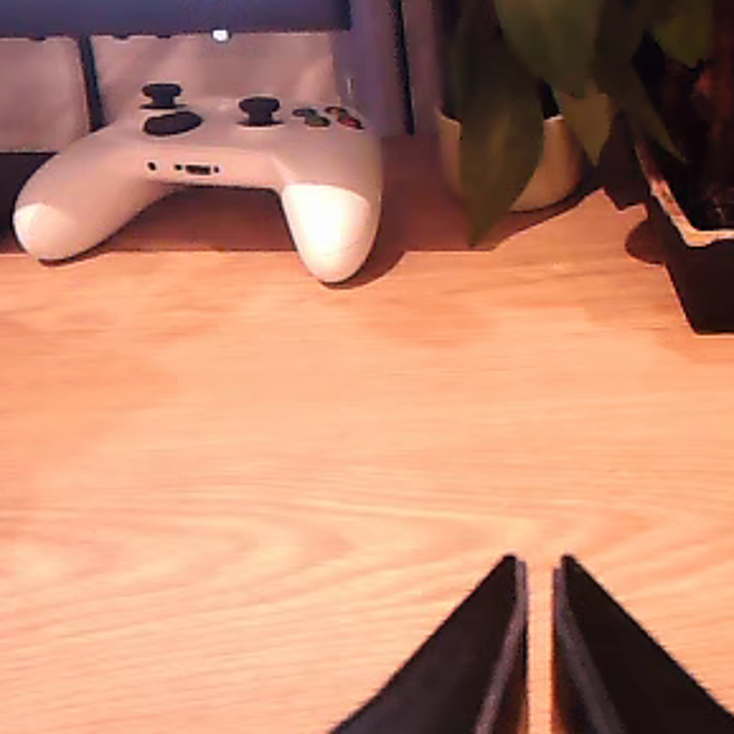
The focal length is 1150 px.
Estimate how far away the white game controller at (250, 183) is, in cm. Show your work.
True span ≈ 15.0 cm
Edge pixels: (43, 167), (379, 194)
Span in pixels = √((379 - 43)² + (194 - 167)²) = 337 px
Depth = focal length × true span / span in pixels = 1150 × 15.0 / 337 = 51.2 cm
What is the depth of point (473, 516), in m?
0.344
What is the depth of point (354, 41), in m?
0.584
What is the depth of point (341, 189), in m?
0.472
